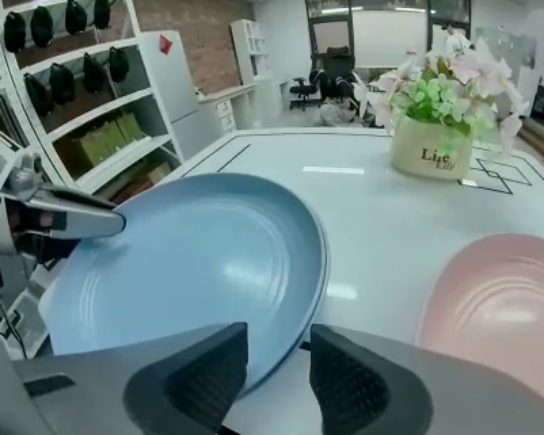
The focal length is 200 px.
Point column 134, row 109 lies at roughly 5.3 feet from the camera.
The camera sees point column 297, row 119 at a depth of 11.5 feet.
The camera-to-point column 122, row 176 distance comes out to 6.0 feet.
